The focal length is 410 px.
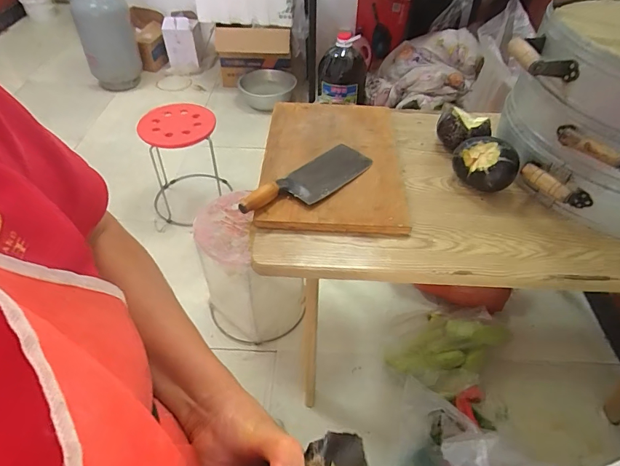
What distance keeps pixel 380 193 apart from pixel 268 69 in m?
1.80

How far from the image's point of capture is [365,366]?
1337 mm

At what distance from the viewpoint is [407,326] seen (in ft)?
4.30

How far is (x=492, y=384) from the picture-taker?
4.632ft

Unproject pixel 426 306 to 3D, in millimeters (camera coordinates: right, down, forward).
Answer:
(421, 267, 1480)

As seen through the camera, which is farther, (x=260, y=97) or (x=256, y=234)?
(x=260, y=97)

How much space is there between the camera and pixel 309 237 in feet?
2.66

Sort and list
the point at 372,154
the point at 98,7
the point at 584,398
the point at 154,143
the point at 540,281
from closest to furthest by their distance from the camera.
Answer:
1. the point at 540,281
2. the point at 372,154
3. the point at 584,398
4. the point at 154,143
5. the point at 98,7

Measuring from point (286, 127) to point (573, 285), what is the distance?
749mm

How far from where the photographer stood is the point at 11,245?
7.56 inches

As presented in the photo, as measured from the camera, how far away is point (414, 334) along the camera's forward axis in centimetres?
128.5

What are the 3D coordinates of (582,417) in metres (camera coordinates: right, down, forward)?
(0.873, 0.590, 1.315)

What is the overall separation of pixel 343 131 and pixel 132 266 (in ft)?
2.52

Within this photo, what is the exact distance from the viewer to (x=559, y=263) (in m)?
0.81

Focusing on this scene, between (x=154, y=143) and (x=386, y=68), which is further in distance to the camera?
(x=386, y=68)

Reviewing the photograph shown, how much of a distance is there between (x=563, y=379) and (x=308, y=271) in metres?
1.17

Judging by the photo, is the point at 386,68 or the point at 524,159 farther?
the point at 386,68

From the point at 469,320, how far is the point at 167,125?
146.0 cm

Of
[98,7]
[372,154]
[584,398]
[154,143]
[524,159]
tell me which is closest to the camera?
[524,159]

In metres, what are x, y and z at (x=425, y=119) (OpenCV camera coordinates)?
(0.319, -0.315, 1.108)

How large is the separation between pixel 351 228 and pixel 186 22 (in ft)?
7.47

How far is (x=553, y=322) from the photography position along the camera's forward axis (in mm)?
1539

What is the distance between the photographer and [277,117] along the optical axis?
1114 millimetres
